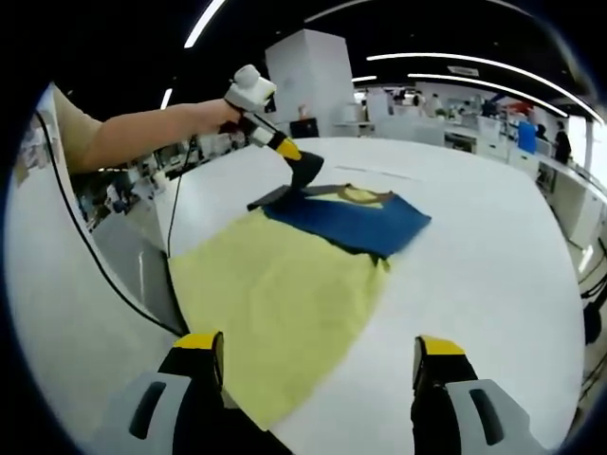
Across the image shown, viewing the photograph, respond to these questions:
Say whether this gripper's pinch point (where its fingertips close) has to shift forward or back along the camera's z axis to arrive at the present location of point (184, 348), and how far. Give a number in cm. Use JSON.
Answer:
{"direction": "back", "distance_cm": 5.5}

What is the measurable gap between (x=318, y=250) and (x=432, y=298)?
0.17m

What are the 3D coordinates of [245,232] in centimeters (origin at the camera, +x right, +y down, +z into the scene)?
(-13.2, -1.7, 38.0)

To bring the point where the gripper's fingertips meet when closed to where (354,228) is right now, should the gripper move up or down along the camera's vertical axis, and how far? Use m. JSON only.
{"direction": "up", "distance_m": 0.076}

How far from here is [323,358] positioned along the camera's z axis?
0.17m

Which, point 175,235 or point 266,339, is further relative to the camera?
point 175,235

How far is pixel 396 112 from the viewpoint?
202.0 centimetres

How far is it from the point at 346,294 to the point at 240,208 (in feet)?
1.29

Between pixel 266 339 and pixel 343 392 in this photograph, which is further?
pixel 266 339

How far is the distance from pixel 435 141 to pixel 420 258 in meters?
1.00

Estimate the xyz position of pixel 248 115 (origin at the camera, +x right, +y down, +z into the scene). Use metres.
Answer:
(-0.107, -0.213, 0.278)

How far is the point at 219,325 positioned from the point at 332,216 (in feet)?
0.86

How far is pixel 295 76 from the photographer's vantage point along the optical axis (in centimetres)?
243.4

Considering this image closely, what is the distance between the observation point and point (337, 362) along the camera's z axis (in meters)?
0.16

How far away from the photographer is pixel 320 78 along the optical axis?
92.46 inches

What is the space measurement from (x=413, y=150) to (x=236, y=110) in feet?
2.48

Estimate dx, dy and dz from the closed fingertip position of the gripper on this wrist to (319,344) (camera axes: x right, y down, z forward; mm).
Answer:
(-5, 46, 52)

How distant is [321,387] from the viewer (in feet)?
0.47

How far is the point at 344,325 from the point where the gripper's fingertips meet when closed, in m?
0.07

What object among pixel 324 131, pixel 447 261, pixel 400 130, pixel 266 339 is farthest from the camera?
pixel 324 131

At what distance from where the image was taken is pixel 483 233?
0.25 metres

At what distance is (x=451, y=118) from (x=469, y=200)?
5.31 meters

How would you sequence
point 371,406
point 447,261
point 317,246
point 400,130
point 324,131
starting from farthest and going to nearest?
point 324,131 > point 400,130 > point 317,246 > point 447,261 > point 371,406

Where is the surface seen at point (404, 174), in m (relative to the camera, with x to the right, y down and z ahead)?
(0.259, -0.188, 0.503)

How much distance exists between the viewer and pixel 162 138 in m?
0.22

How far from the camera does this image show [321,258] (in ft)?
0.93

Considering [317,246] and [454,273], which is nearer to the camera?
[454,273]
